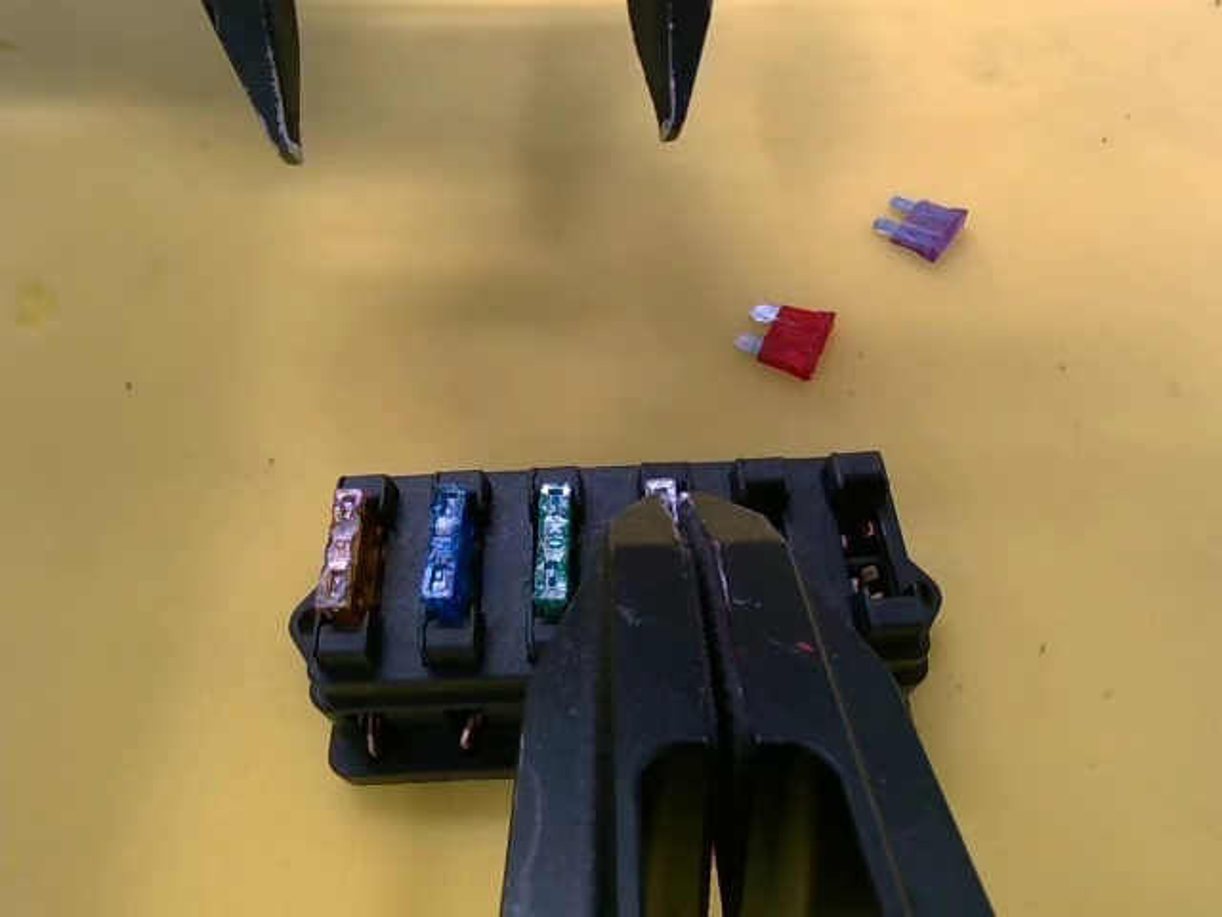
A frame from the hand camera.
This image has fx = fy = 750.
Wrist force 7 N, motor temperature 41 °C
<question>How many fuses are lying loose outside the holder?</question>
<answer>There are two loose fuses.</answer>
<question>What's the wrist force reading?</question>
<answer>7 N</answer>
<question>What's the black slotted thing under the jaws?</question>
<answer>A fuse holder block</answer>
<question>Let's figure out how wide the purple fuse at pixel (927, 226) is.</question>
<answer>~1.7 cm</answer>
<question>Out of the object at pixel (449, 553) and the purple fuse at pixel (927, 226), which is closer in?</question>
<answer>the object at pixel (449, 553)</answer>
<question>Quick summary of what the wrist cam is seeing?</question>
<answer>Dark gripper jaws are over a black fuse holder with several coloured fuses in it, with more fuses lying loose on a yellow surface.</answer>
